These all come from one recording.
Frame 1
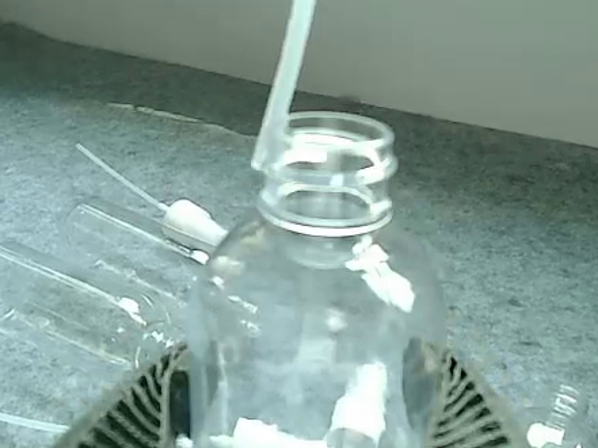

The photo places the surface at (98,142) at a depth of 18.2 inches.
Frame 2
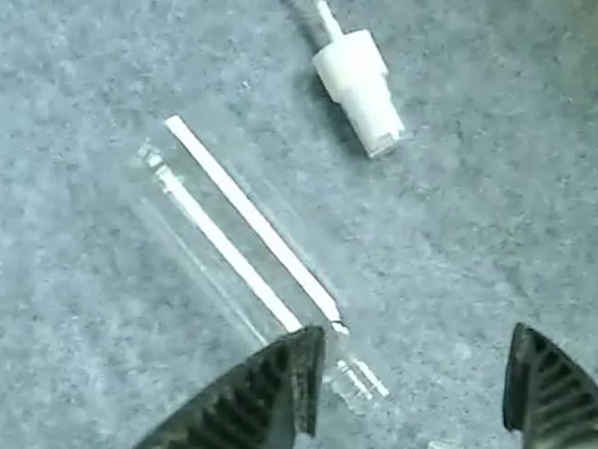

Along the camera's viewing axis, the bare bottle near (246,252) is 9.4 inches out.
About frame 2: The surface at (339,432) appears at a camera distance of 9.1 inches.
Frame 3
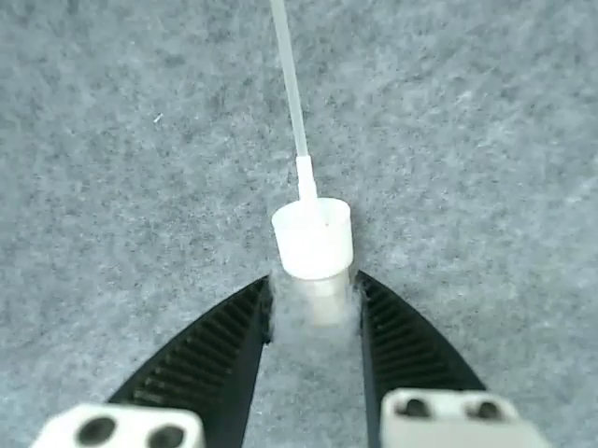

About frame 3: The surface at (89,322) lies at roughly 6.4 inches from the camera.
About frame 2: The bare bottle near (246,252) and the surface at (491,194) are 3.7 inches apart.
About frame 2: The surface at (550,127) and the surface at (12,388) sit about 8.3 inches from each other.
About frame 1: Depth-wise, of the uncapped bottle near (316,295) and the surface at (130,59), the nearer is the uncapped bottle near (316,295).
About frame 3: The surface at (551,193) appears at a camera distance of 5.1 inches.
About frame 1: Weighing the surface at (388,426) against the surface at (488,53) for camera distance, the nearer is the surface at (388,426).
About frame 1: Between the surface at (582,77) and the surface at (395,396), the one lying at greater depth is the surface at (582,77).
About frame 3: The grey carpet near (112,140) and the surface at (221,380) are 3.2 inches apart.
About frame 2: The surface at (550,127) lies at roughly 9.7 inches from the camera.
